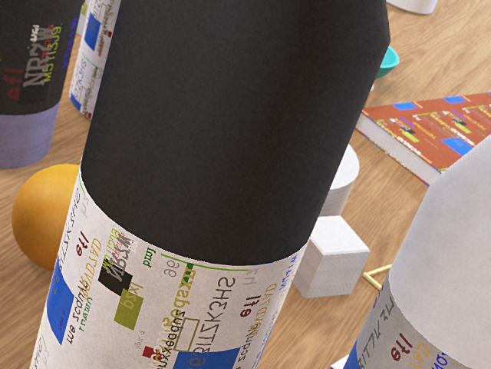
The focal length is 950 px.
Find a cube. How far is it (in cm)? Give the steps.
Position in the image: (331, 260)
Edge pixels: (319, 296), (347, 225)
Size in pixels = √((347 - 319)² + (296 - 225)²) = 76 px
True size ≈ 4.8 cm
Distance from the camera = focal length · true size / size in pixels = 950 · 4.8 / 76 = 60.0 cm
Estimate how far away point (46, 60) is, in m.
0.568
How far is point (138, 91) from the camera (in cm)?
29.2
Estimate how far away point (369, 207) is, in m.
0.698
